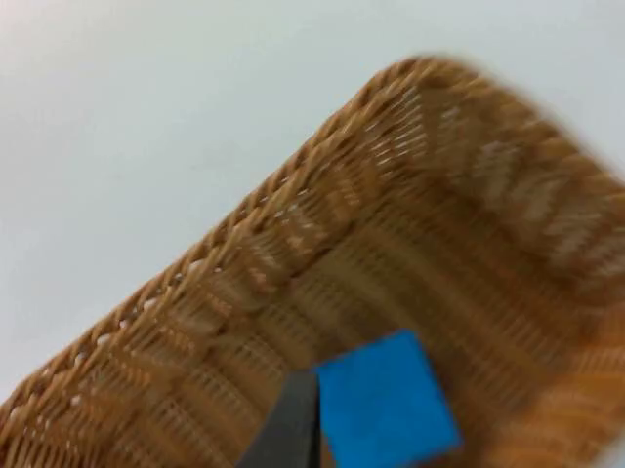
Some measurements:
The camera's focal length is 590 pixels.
please estimate depth for the surface at (606, 144)
Measure in inches. Tell me briefly.

It's roughly 13.5in from the lens.

At what distance from the camera does the surface at (327, 153) appear? Measure in inches. Tell me briefly.

Approximately 11.1in.

Looking at this photo, what's the depth of the surface at (62, 307)? Measure in inches. Tell me briefly.

Somewhere near 12.8in.

In terms of distance to the camera, which is greater: the surface at (405, 170) or the surface at (269, 210)? Tell me briefly.

Looks like the surface at (405, 170).

Could you estimate how far the surface at (508, 314) is from the camera? Measure in inches. Tell me briefly.

Estimated at 12.3in.

Find the distance between the surface at (334, 292) and the camera. Measure in inches. Tell me briefly.

Close to 12.4in.

The surface at (62, 307) and the surface at (508, 314): distance? Measure in inches. Tell me briefly.

Looks like 9.4in.

